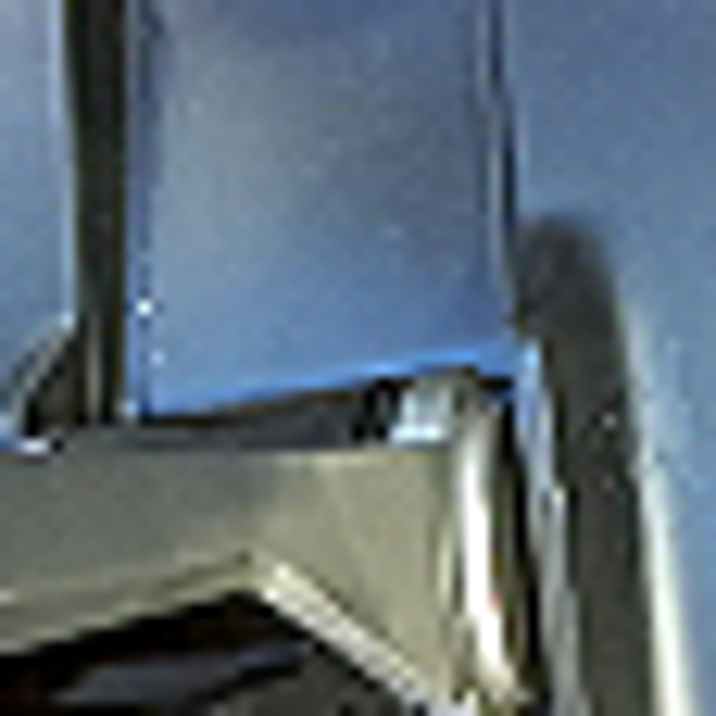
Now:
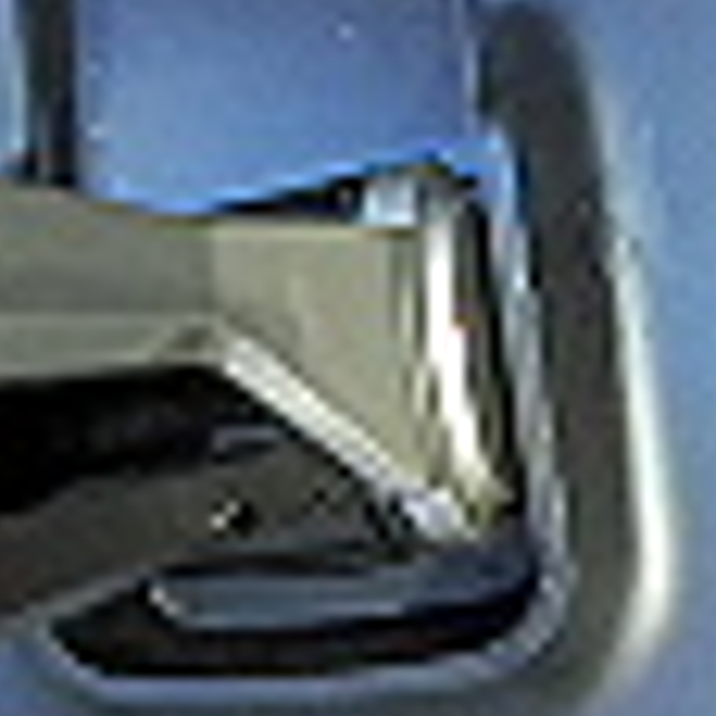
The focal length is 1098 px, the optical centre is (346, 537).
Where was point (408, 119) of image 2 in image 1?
[441, 320]
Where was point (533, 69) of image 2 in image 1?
[567, 283]
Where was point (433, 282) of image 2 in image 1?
[464, 493]
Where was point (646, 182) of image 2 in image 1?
[671, 394]
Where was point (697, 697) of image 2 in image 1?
out of view
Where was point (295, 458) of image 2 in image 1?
[324, 671]
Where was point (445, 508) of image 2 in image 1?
out of view
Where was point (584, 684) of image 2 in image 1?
out of view
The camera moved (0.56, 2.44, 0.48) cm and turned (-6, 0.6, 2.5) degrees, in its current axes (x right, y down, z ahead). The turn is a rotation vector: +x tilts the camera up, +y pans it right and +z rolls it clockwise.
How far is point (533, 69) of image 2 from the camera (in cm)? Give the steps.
Same point in image 1: (567, 283)
Lens distortion: small
Without the rotation = (567, 283) rotated by (6, -0.6, -2.5) degrees = (548, 150)
Disparity in y = 150 - 69 = 81 px
Pixels from centre = 150 - 537 = -387 px
Depth = (focal length * move down - pixels from centre * move ahead) / disparity = (1098 * 2.44 - (-387) * 0.48) / 81 = (2679.12 - (-185.76)) / 81 = 2864.88 / 81 = 35.4 cm
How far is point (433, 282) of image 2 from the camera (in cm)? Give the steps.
Same point in image 1: (464, 493)
Lens distortion: small
Without the rotation = (464, 493) rotated by (6, -0.6, -2.5) degrees = (449, 372)
Disparity in y = 372 - 282 = 90 px
Pixels from centre = 372 - 537 = -165 px
Depth = (focal length * move down - pixels from centre * move ahead) / disparity = (1098 * 2.44 - (-165) * 0.48) / 90 = (2679.12 - (-79.2)) / 90 = 2758.32 / 90 = 30.6 cm
